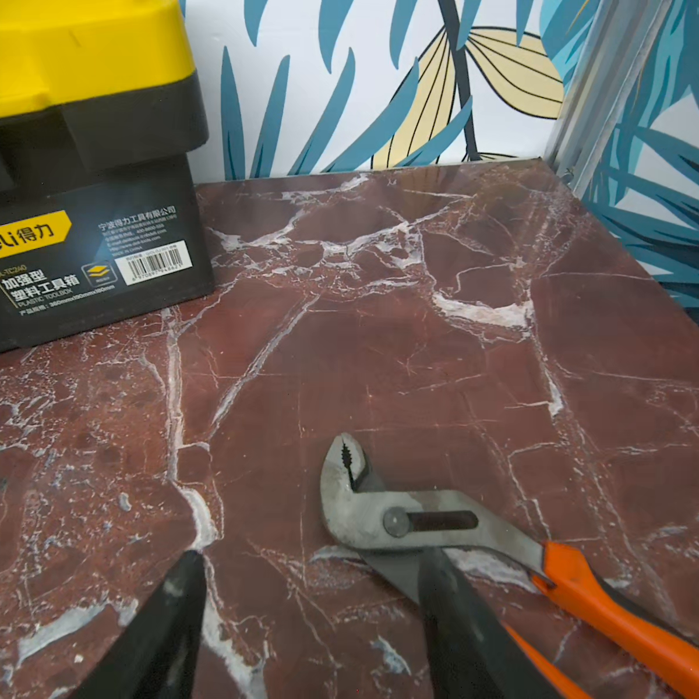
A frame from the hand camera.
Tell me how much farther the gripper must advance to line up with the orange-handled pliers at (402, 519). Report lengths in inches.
Around 2.2 inches to go.
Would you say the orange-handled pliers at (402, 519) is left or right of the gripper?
The orange-handled pliers at (402, 519)? right.
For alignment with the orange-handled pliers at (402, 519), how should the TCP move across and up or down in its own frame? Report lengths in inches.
It's 1.5 inches right and 1.9 inches down in the gripper's frame.
